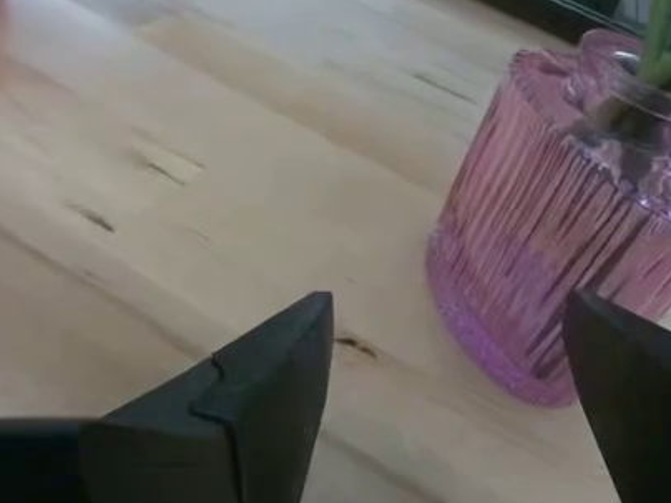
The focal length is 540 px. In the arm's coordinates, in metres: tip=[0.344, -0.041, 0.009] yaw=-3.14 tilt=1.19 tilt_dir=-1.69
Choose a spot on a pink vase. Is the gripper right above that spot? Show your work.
Pink vase: pixel (580, 216)
Spot straight below the gripper: (401, 391)
Offset right in the image ~ 0.022 m
Offset up in the image ~ 0.015 m
Image right, in the arm's axes = (cos(yaw), sin(yaw)) = (cos(-3.14), sin(-3.14)) = (-1.000, -0.002)
Image up, in the arm's axes = (-sin(yaw), cos(yaw)) = (0.002, -1.000)
Move = offset right * image right + offset up * image up = 0.022 * (-1.000, -0.002) + 0.015 * (0.002, -1.000) = (-0.022, -0.015) m
Target = tip + move = (0.344, -0.041) + (-0.022, -0.015) = (0.322, -0.056) m
Length of the move = sqrt((-0.022)**2 + (-0.015)**2) = 0.027 m
Lined up (within 0.02 m)? 0.027 >= 0.02, so no
